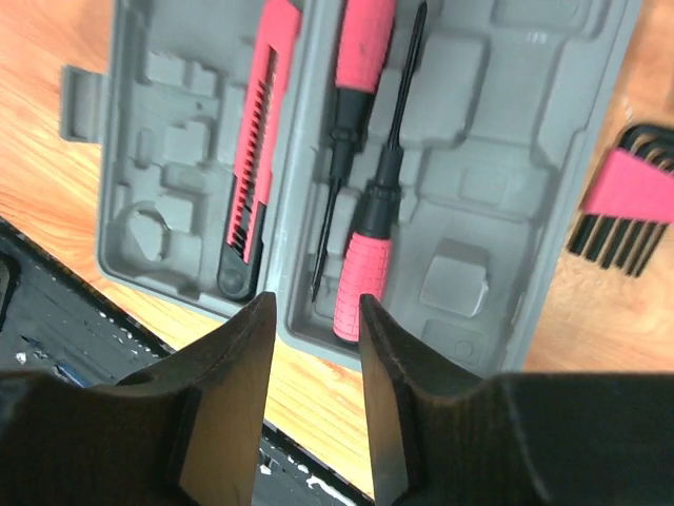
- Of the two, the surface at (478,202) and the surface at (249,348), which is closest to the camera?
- It's the surface at (249,348).
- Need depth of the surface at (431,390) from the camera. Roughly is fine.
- The camera is 7 cm from the surface at (431,390).
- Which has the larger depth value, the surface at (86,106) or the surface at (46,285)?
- The surface at (46,285) is farther.
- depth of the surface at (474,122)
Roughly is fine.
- The camera is 18 cm from the surface at (474,122).
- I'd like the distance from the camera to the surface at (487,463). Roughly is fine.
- Approximately 4 cm.
